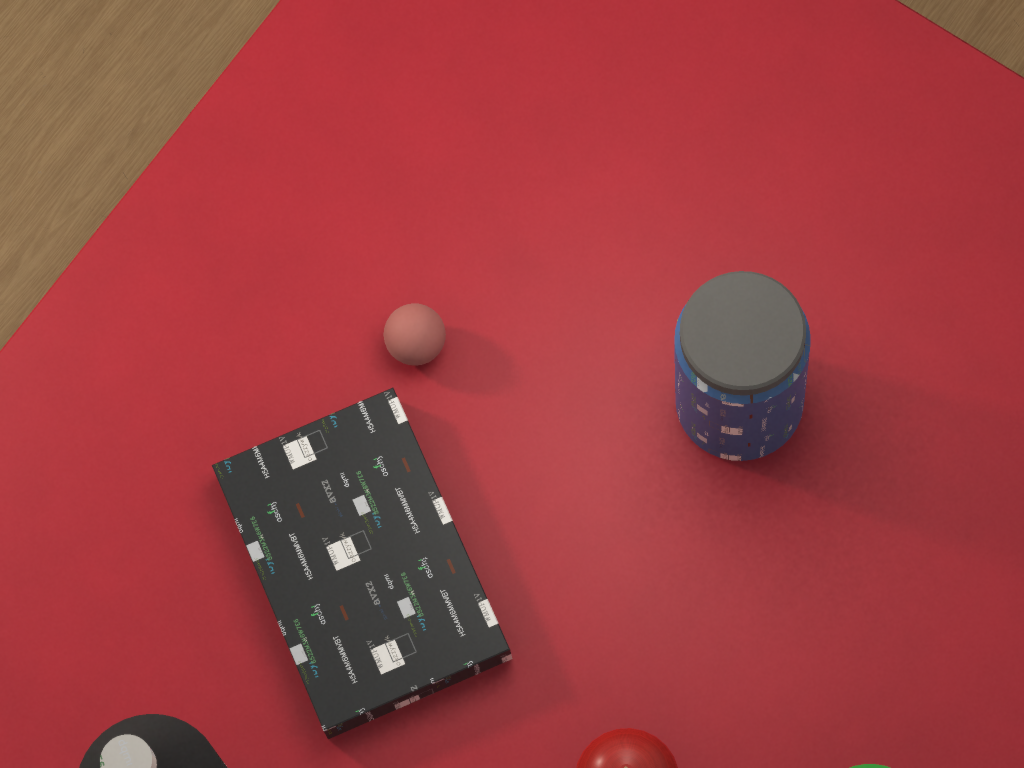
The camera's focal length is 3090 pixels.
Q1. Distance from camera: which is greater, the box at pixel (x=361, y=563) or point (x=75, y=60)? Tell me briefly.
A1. Point (x=75, y=60), by depth.

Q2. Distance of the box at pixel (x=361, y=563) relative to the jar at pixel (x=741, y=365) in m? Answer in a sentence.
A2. I'd say 0.30 metres.

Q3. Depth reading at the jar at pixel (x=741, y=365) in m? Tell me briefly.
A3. About 1.98 metres from the camera.

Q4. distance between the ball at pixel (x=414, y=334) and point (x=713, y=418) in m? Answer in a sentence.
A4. The distance is about 0.22 metres.

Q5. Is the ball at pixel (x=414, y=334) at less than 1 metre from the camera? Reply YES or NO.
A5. NO.

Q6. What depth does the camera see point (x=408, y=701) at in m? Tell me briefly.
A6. Around 2.07 metres.

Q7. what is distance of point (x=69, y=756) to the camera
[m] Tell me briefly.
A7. Approximately 2.08 metres.

